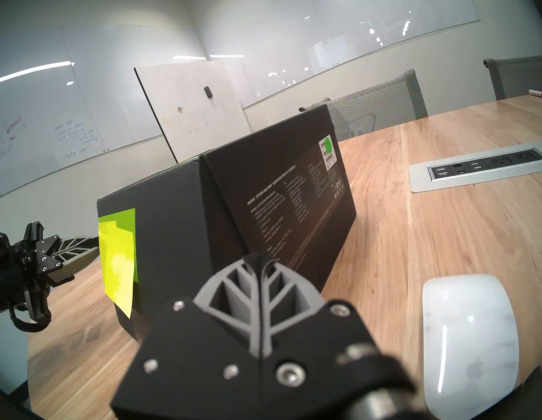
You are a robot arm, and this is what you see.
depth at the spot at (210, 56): 2.76 meters
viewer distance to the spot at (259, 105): 2.83 meters
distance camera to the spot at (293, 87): 2.54 meters
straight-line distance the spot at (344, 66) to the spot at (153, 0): 2.35 meters
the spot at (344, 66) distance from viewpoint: 2.22 meters
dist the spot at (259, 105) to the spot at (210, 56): 0.96 meters
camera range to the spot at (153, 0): 2.10 meters
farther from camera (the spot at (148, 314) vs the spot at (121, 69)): the spot at (121, 69)
